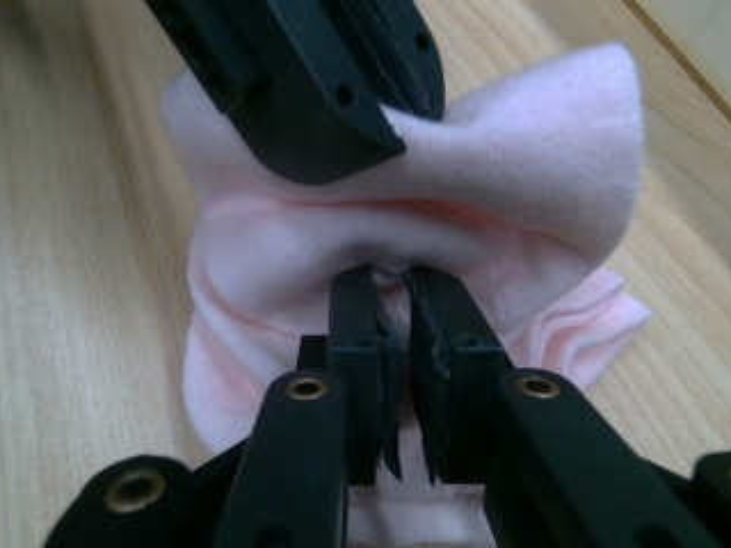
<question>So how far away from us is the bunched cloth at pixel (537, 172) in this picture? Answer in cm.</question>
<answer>6.6</answer>
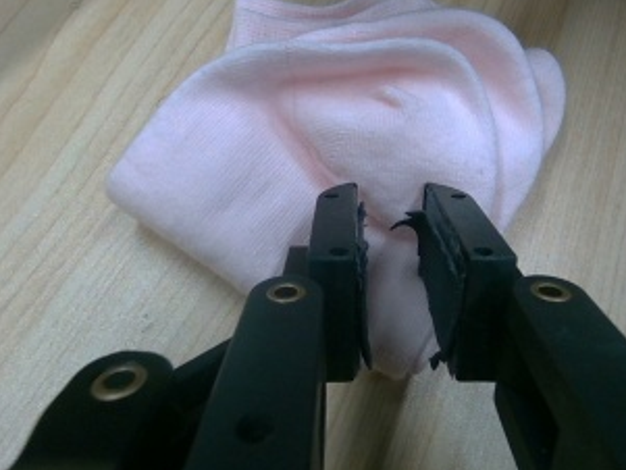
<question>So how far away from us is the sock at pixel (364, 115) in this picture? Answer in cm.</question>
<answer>9.8</answer>
